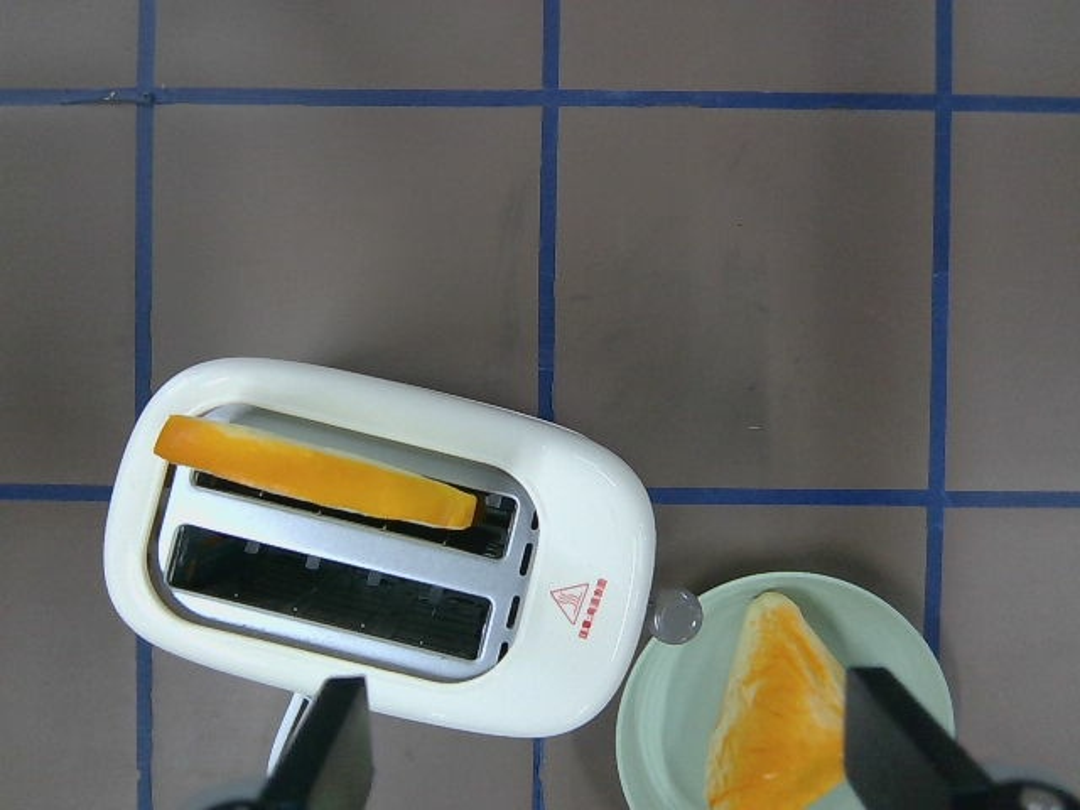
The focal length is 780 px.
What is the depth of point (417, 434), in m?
0.316
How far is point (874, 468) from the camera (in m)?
0.479
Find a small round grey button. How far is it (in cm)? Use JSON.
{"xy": [674, 616], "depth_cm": 33.5}
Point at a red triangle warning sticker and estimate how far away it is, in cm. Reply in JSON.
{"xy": [574, 598], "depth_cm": 31.3}
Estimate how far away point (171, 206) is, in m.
0.475
